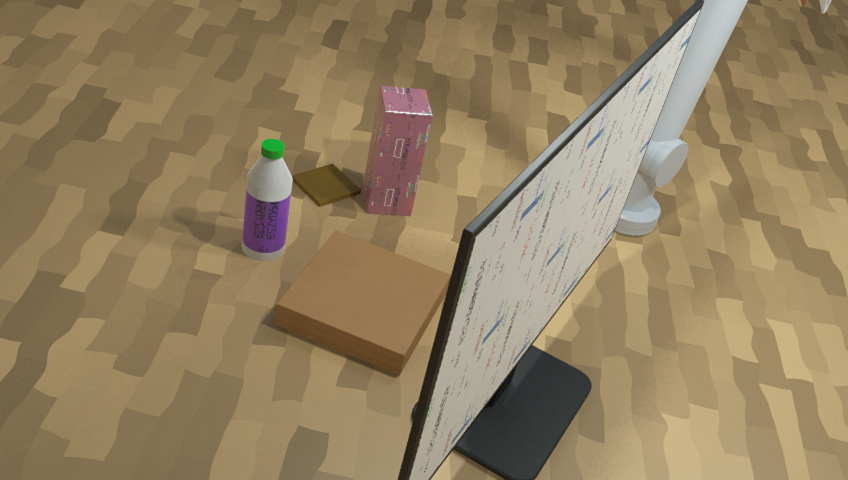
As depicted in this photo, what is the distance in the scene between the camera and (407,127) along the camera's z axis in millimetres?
1352

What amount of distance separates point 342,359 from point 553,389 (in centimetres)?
27.5

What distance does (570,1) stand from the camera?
2235mm

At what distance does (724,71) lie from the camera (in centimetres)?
208.4

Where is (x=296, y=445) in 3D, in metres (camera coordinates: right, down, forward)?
(-0.147, 0.237, 1.079)

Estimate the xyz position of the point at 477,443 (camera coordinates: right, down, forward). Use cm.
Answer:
(6.4, 24.3, 111.6)

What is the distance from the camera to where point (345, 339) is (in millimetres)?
1191

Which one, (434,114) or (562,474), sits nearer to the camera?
(562,474)

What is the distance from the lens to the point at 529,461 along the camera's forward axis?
1109mm

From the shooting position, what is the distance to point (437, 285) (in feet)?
4.213

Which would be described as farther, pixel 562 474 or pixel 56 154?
pixel 56 154

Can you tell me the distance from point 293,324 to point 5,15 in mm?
938

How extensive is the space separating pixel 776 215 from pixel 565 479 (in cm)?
78.1

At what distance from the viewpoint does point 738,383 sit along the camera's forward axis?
4.252ft

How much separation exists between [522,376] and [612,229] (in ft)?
0.844

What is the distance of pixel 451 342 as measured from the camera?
0.777 m

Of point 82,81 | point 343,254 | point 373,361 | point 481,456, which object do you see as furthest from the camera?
point 82,81
